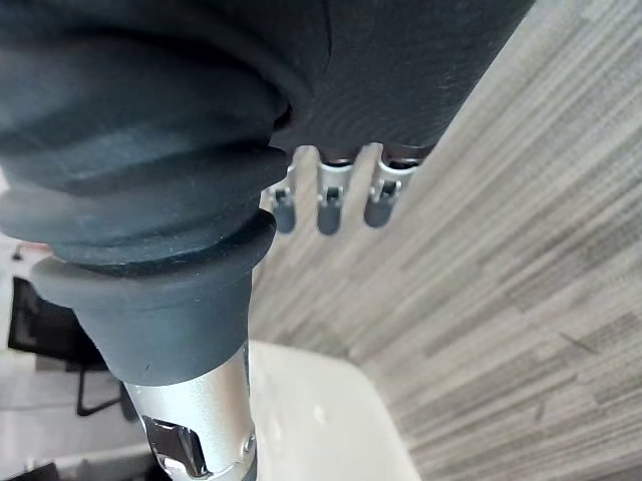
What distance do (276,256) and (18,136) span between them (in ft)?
3.763

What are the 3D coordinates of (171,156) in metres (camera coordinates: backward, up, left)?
(-0.041, 0.013, 0.019)

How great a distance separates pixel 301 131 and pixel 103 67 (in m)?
0.040

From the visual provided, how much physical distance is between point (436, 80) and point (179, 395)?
0.094 metres

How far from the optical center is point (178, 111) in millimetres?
37

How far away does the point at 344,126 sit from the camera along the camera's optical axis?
66 mm

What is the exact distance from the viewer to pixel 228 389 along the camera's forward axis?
0.284ft

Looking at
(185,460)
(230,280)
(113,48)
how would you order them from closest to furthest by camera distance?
(113,48) < (230,280) < (185,460)

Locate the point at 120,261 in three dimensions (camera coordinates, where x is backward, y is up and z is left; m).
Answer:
(-0.049, -0.001, 0.031)

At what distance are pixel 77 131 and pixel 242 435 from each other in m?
0.099

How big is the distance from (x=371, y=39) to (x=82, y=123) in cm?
4.1

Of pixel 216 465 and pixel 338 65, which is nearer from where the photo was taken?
pixel 338 65

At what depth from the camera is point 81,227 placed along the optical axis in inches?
1.65

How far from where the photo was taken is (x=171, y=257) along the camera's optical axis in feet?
0.172

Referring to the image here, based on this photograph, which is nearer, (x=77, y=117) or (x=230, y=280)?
(x=77, y=117)

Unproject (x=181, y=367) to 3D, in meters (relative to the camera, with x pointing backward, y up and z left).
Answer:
(-0.075, -0.028, 0.033)

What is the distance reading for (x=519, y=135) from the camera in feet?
1.912

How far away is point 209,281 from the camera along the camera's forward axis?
53mm

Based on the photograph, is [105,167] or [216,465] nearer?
[105,167]

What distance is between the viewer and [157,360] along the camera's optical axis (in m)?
0.072

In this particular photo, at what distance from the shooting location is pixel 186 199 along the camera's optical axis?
4.3 centimetres

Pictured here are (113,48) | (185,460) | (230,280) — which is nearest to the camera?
(113,48)

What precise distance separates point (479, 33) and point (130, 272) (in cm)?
6.7
